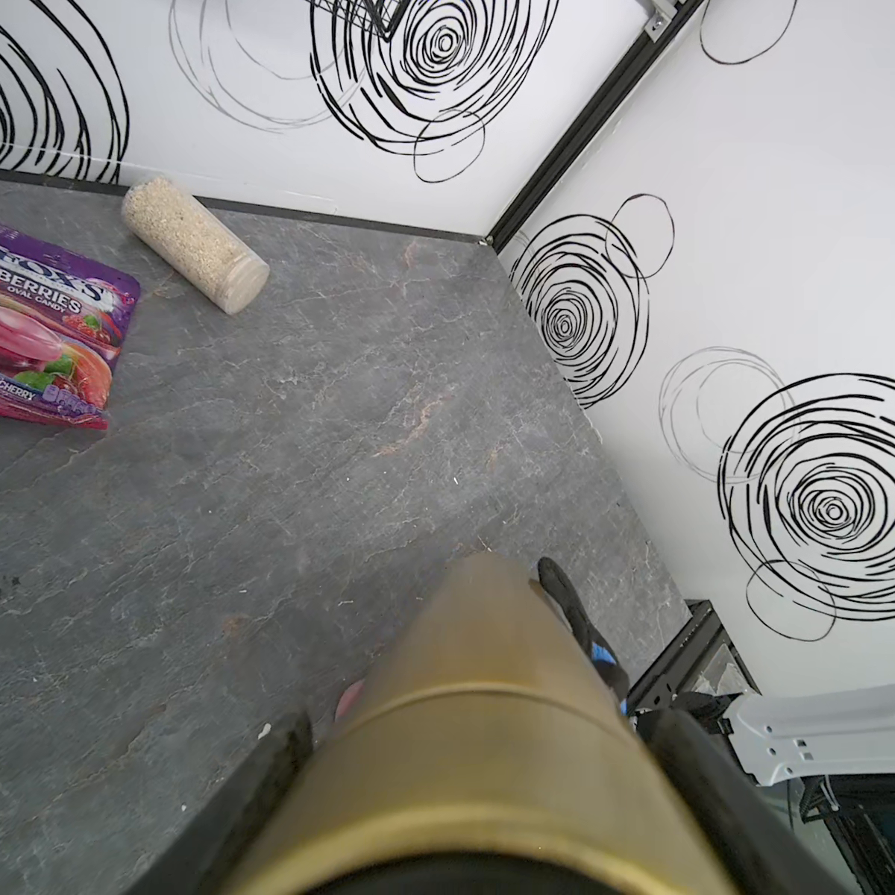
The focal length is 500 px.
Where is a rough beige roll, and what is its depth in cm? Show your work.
Position in the image: (163, 212)
Endpoints: (172, 265), (215, 217)
Size in pixels = √((215 − 172)² + (265 − 217)²) = 64 px
Physical size ≈ 6.2 cm
Distance from the camera = focal length × physical size / size in pixels = 500 × 6.2 / 64 = 48.4 cm
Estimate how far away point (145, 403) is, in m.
0.45
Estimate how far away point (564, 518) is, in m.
0.72
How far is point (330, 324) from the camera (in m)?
0.62
